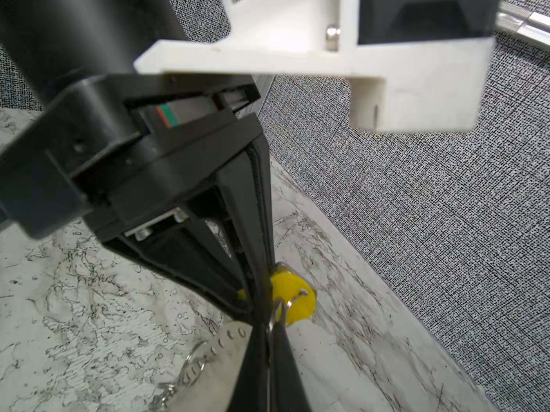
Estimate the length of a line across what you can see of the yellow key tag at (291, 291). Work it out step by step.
Real span ≈ 2.6 cm
Opposite edges: (277, 267), (306, 318)
Span in pixels = sqrt((306 - 277)^2 + (318 - 267)^2) = 59 px
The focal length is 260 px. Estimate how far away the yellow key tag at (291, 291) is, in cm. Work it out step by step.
Distance = focal length * real span / span in pixels = 260 * 2.6 / 59 = 11.5 cm
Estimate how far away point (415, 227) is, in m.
0.562
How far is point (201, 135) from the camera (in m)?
0.074
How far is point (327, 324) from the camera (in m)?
0.418
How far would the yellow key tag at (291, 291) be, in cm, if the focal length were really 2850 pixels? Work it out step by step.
Distance = focal length * real span / span in pixels = 2850 * 2.6 / 59 = 125.6 cm
